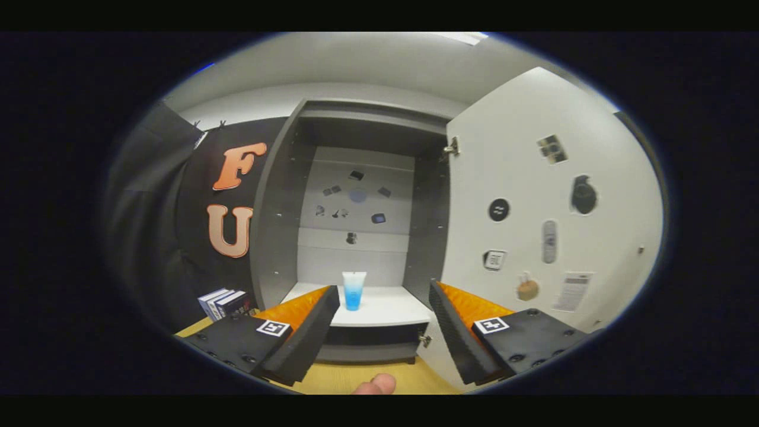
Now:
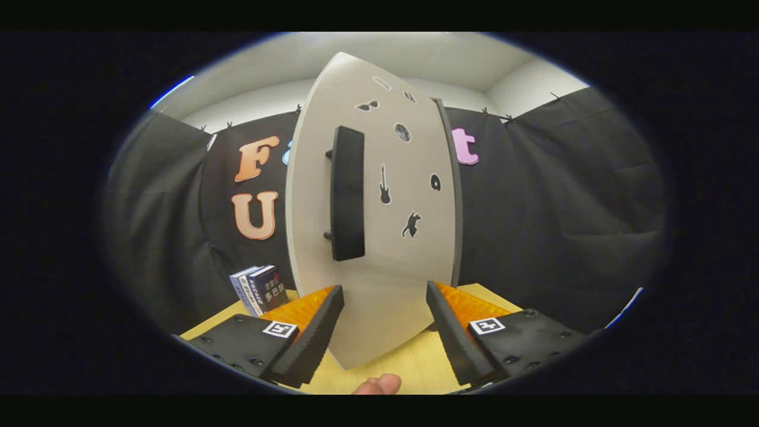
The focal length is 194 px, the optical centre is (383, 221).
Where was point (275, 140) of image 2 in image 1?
[262, 148]
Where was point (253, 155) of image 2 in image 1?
[236, 161]
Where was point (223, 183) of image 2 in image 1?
[202, 189]
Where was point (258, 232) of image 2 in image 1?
[231, 249]
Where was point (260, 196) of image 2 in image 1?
[235, 210]
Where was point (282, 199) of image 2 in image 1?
[253, 218]
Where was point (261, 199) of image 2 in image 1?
[237, 214]
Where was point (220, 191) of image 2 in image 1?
[197, 198]
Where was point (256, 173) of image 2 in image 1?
[235, 183]
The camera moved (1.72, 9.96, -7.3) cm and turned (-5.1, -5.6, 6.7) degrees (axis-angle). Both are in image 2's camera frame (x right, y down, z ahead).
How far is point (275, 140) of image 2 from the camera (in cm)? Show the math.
Match in image 1: (262, 148)
Lens distortion: too large to triangulate
Estimated depth ≈ 86.3 cm
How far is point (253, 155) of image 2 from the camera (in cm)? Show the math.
Match in image 1: (236, 161)
Lens distortion: too large to triangulate
Estimated depth ≈ 85.0 cm
